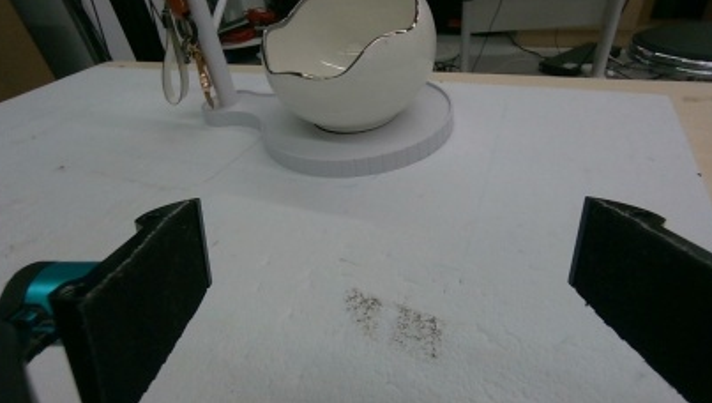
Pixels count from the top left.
Query: Work out whether the spot at pixel x=198, y=391 or the spot at pixel x=165, y=177 is the more distant one. Tell me briefly.
Result: Probably the spot at pixel x=165, y=177.
Query: What's the range from the camera to the spot at pixel x=288, y=361 in cm? Tell me briefly.
Result: About 17.3cm.
Query: Work out how far the spot at pixel x=481, y=69 is from the camera's viewpoint. I need it in cm. Tell me briefly.
Result: 209.6cm or so.
Query: Estimate the distance between the camera and the spot at pixel x=403, y=151. I need it in cm. Tell me briefly.
Result: About 28.2cm from the camera.
Query: Range to the spot at pixel x=492, y=193 in cm? Answer in a sentence.
Result: It's about 25.0cm away.
